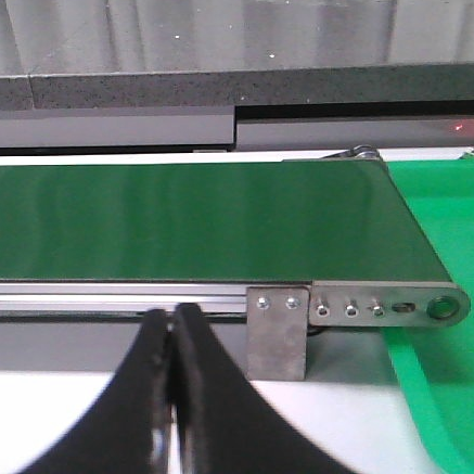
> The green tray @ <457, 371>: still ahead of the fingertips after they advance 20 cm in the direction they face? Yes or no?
no
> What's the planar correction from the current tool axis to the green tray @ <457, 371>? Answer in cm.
It's 16.4 cm right and 13.2 cm down in the gripper's frame.
